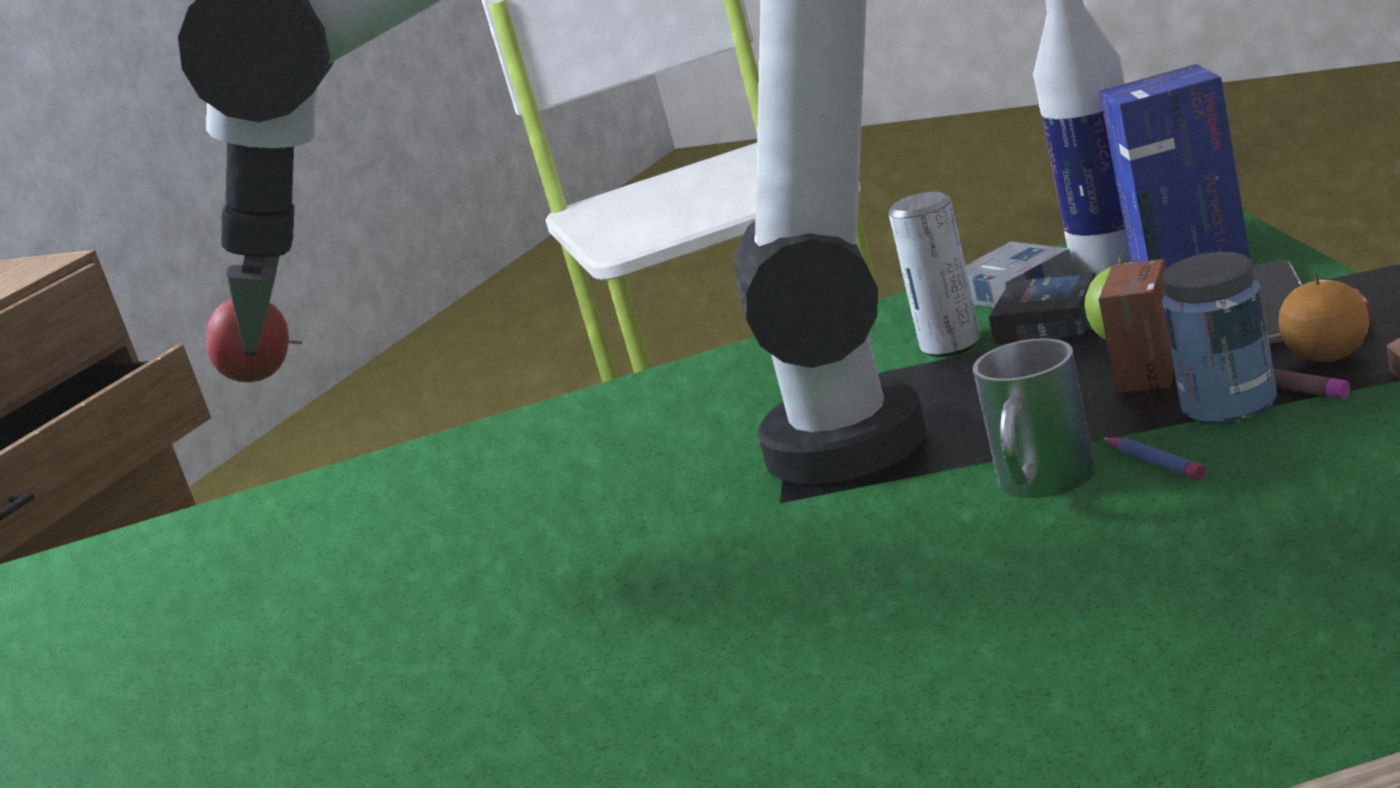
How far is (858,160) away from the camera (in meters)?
1.376

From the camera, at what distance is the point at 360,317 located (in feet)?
13.737

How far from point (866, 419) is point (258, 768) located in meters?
0.514

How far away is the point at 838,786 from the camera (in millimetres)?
1044

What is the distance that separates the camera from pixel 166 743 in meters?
1.306

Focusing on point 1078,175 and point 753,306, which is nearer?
point 753,306

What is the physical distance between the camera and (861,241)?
287.3cm

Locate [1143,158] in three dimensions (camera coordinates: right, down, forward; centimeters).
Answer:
(37.4, -19.9, 156.9)

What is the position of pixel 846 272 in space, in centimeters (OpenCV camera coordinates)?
(10.7, -8.9, 136.0)

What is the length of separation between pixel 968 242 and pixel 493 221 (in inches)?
51.11

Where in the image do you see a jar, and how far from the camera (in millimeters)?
(1218,338), 1303 millimeters

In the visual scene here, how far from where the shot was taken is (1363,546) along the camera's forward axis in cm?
113.4

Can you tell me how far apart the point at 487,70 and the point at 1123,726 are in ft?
12.438

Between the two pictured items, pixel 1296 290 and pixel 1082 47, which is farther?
pixel 1082 47

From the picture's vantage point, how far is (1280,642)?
1062mm

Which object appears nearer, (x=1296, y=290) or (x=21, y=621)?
(x=1296, y=290)

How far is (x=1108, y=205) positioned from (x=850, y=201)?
1.217 feet

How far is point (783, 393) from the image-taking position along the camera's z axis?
1.441 meters
